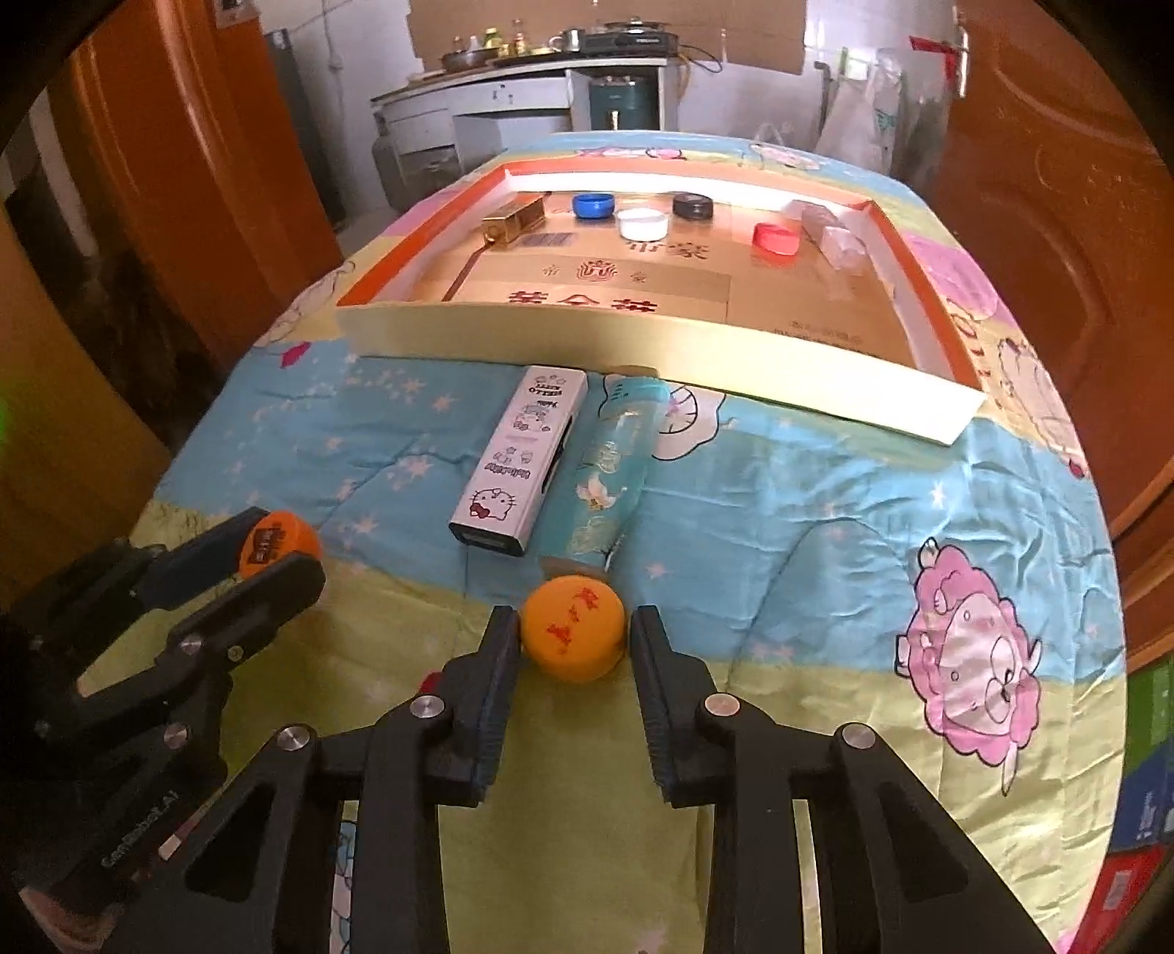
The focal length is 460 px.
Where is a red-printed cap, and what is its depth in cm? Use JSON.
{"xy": [573, 637], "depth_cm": 11.6}
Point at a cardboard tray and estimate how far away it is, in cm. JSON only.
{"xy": [661, 353], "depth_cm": 16.6}
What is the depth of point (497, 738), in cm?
8.0
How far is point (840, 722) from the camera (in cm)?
10.3
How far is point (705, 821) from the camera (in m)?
0.096
